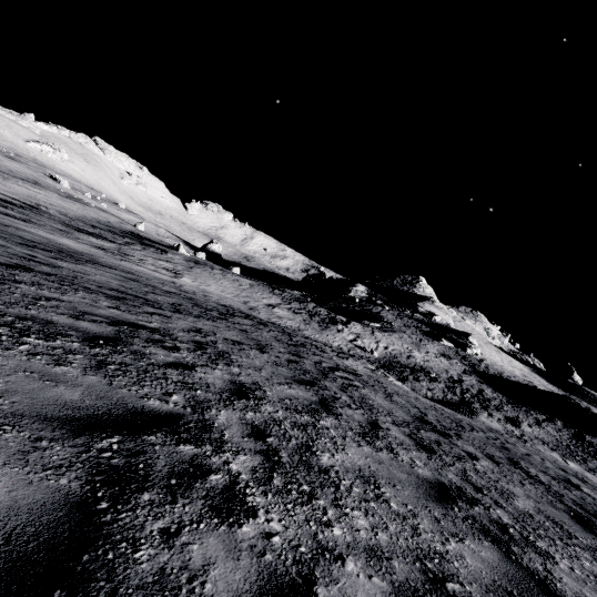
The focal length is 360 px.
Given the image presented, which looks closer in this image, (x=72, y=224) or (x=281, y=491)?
(x=281, y=491)

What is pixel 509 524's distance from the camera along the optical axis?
4.76m

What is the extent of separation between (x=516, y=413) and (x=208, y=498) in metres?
29.6

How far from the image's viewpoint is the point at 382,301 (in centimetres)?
6479

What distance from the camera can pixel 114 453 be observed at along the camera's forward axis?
248 centimetres

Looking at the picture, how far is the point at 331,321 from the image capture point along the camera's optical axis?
110 feet

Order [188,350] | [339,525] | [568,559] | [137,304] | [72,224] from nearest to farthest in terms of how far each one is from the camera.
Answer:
[339,525]
[568,559]
[188,350]
[137,304]
[72,224]

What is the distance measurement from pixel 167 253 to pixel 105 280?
23.4 meters

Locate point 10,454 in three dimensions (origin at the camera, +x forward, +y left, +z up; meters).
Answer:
(2.03, 1.68, -0.91)

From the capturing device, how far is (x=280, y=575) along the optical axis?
199cm

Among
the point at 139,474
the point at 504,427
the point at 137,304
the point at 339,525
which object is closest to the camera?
the point at 139,474

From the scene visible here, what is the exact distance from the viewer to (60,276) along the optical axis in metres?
8.43

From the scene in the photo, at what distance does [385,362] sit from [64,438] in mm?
27690

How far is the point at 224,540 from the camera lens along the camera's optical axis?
2.10 meters

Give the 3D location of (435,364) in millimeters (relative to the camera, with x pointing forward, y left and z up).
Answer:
(33350, -12769, -6222)

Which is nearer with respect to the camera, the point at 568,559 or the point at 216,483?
the point at 216,483

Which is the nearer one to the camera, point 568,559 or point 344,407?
point 568,559

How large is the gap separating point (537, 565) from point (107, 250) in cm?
2479

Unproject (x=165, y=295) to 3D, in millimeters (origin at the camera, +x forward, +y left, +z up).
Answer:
(13641, 5139, 83)

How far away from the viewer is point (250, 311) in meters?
24.6

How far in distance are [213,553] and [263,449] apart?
1.71 metres

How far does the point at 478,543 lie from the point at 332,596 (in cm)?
257

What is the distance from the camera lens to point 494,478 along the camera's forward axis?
280 inches
